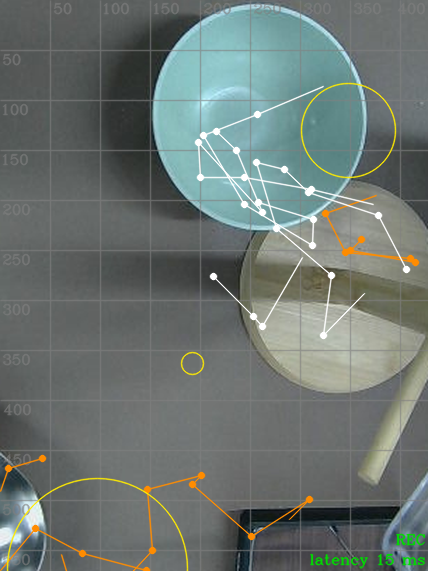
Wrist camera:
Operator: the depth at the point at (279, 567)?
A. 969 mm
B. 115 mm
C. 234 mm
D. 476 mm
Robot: D
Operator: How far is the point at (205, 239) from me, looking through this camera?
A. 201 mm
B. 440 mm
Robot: B
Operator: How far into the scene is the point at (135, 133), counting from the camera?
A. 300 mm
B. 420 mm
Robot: B
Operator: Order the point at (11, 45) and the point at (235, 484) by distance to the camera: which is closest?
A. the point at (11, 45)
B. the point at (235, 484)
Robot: A
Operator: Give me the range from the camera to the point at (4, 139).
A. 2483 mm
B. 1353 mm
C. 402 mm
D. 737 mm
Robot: C
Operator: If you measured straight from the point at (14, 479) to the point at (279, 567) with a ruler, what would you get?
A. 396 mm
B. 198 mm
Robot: B
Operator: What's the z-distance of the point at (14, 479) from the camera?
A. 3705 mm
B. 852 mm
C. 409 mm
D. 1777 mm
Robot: C
